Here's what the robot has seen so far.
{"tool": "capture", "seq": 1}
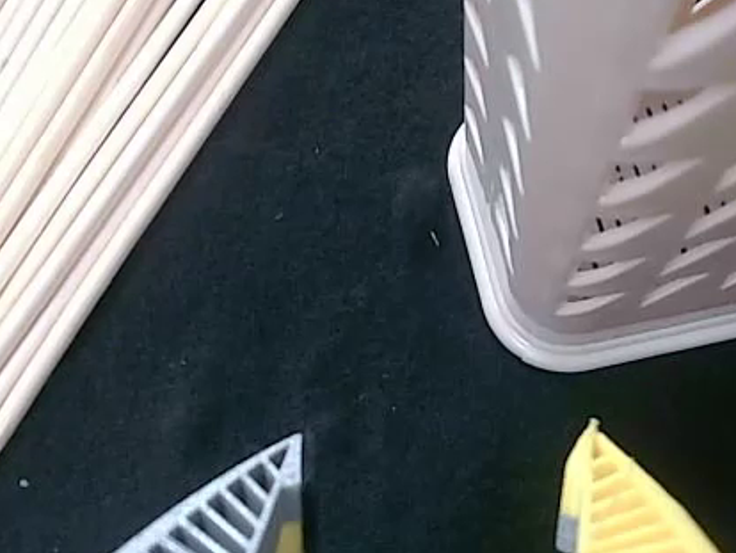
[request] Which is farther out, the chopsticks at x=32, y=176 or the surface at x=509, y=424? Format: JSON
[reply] {"answer": "chopsticks at x=32, y=176"}
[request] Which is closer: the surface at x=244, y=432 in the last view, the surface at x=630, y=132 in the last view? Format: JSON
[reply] {"answer": "surface at x=630, y=132 in the last view"}
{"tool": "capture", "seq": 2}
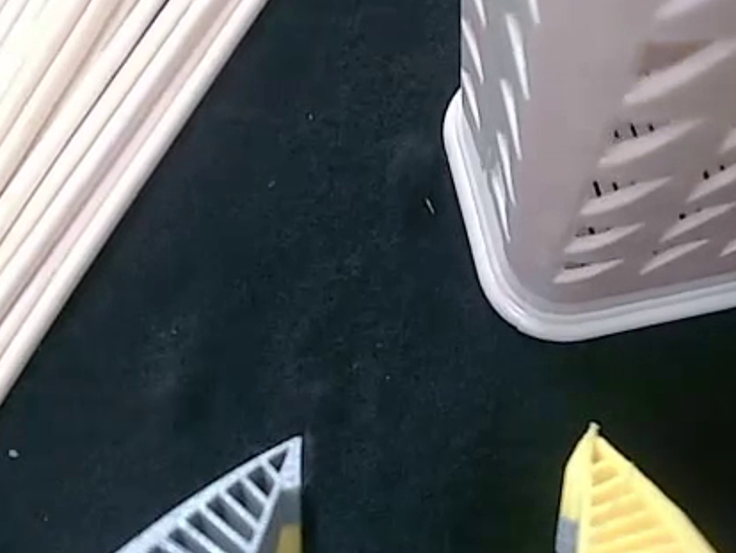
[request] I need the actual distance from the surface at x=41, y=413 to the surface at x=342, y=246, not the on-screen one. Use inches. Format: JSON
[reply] {"answer_in": 3.2}
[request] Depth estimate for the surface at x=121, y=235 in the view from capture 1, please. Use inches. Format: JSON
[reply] {"answer_in": 8.1}
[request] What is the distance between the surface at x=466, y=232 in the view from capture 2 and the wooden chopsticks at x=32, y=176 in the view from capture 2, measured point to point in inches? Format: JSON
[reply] {"answer_in": 4.4}
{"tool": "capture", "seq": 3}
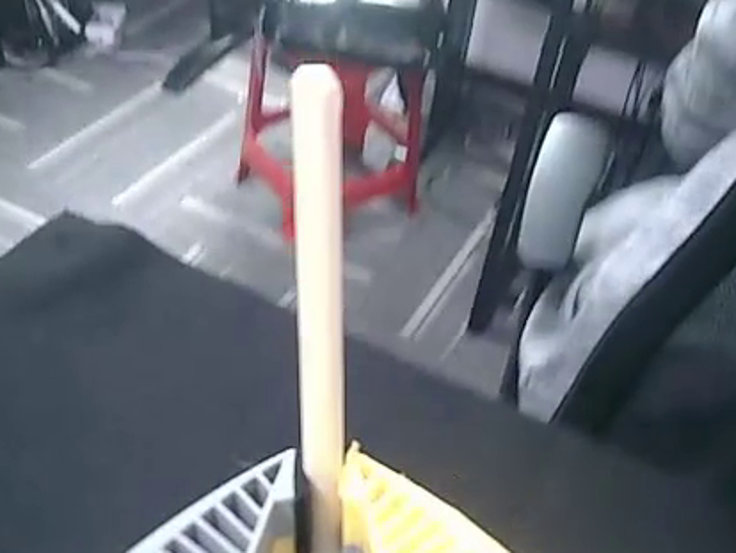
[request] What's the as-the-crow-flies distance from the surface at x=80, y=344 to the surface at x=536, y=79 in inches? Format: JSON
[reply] {"answer_in": 38.1}
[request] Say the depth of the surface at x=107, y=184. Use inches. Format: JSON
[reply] {"answer_in": 67.6}
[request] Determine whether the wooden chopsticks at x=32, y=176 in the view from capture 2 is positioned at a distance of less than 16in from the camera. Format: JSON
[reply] {"answer": true}
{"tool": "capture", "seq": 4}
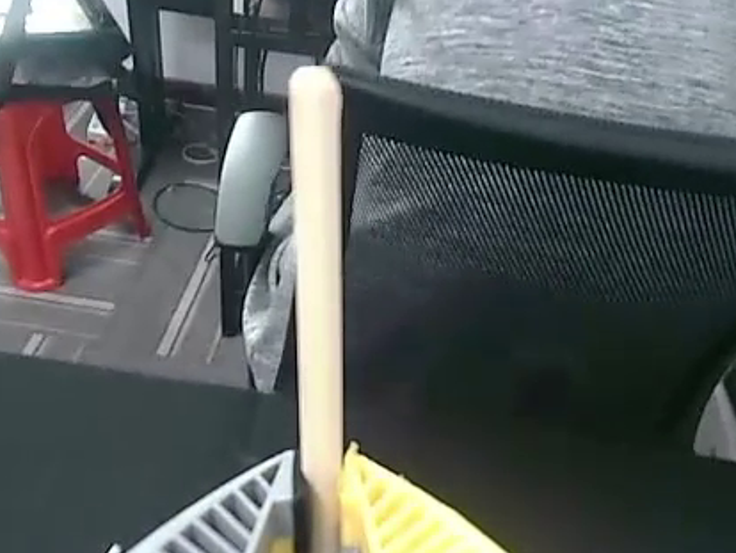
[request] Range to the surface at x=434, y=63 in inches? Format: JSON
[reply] {"answer_in": 26.1}
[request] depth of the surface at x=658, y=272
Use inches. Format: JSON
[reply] {"answer_in": 24.4}
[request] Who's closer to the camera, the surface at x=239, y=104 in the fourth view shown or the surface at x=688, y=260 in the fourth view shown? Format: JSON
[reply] {"answer": "surface at x=688, y=260 in the fourth view shown"}
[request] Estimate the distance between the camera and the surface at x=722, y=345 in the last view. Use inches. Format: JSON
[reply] {"answer_in": 27.7}
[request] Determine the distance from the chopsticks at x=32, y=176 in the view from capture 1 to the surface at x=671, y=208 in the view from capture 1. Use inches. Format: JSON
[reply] {"answer_in": 6.4}
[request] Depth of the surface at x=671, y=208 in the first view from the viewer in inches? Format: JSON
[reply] {"answer_in": 5.0}
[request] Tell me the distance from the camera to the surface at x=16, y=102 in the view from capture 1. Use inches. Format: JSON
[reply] {"answer_in": 8.9}
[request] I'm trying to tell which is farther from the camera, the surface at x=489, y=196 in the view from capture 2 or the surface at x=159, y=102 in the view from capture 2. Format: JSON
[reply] {"answer": "surface at x=159, y=102 in the view from capture 2"}
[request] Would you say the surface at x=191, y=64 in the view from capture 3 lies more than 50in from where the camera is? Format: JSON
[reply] {"answer": true}
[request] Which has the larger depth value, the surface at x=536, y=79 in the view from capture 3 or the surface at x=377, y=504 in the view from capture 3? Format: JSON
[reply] {"answer": "surface at x=536, y=79 in the view from capture 3"}
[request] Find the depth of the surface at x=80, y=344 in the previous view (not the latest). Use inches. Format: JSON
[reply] {"answer_in": 20.2}
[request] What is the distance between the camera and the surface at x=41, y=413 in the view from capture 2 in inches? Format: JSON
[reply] {"answer_in": 7.3}
